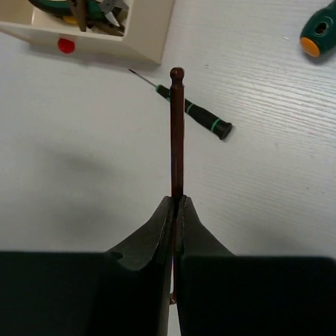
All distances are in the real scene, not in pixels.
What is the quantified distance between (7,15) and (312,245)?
18.16 inches

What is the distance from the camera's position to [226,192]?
0.300 metres

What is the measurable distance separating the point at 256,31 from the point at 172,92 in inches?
8.22

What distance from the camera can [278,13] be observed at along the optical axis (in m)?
0.272

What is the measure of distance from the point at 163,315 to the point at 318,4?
29.9 centimetres

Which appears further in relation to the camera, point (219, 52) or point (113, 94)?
point (113, 94)

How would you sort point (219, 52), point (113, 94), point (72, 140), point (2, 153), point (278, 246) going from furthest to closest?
1. point (2, 153)
2. point (72, 140)
3. point (113, 94)
4. point (219, 52)
5. point (278, 246)

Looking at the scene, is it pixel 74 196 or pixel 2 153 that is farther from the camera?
pixel 2 153

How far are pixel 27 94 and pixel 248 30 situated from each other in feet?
1.065

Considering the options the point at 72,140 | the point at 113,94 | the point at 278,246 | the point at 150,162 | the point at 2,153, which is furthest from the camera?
the point at 2,153

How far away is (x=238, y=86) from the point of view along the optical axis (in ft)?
0.956

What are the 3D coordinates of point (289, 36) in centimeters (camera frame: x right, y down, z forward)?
(11.8, -12.8, 26.7)

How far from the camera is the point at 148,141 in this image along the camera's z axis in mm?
342

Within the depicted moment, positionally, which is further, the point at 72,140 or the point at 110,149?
the point at 72,140

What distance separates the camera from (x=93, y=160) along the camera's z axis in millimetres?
380

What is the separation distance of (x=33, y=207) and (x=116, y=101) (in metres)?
0.208

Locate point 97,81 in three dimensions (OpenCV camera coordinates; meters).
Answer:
(-0.089, -0.111, 0.374)

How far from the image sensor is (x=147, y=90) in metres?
0.340

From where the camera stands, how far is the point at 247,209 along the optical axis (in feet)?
0.951

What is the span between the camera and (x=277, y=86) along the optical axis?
274 mm

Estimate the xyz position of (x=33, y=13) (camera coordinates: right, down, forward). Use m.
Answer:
(-0.190, -0.218, 0.418)

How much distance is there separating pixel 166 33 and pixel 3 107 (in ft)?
0.954

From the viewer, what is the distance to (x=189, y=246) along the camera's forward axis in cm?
8.2
